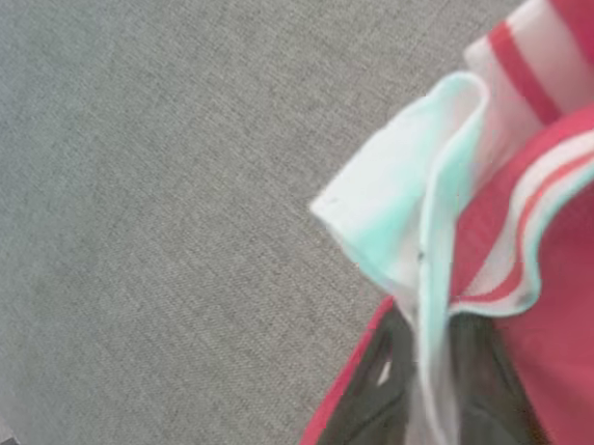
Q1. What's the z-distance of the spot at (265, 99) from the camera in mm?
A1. Approx. 176 millimetres.

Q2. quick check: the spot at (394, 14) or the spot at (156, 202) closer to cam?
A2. The spot at (394, 14).

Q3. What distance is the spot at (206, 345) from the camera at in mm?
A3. Approx. 167 millimetres.

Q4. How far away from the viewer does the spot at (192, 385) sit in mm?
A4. Approx. 168 millimetres.

